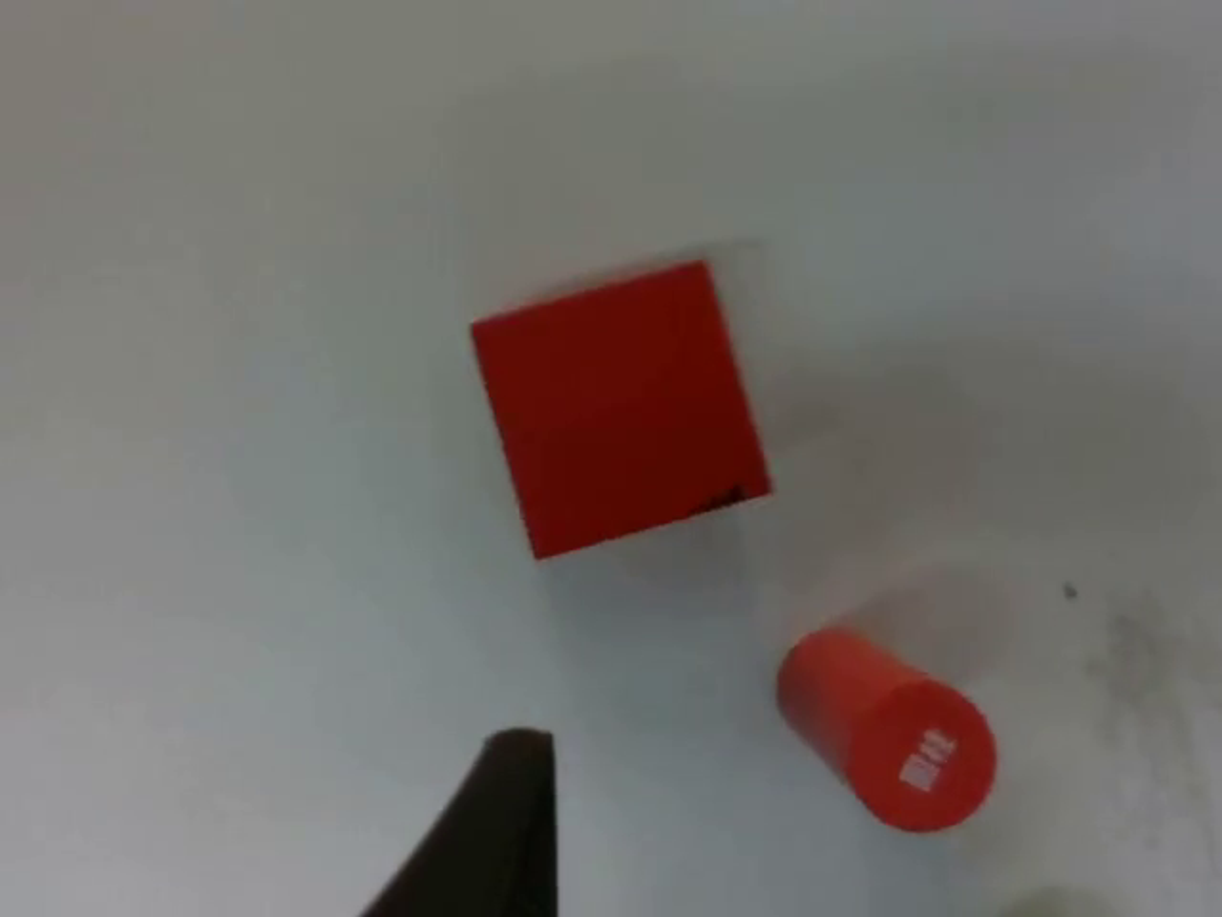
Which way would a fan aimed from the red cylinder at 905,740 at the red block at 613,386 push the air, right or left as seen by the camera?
Left

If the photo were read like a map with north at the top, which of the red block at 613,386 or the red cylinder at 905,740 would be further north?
The red block

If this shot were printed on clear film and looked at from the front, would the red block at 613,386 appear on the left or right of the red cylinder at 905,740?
Left

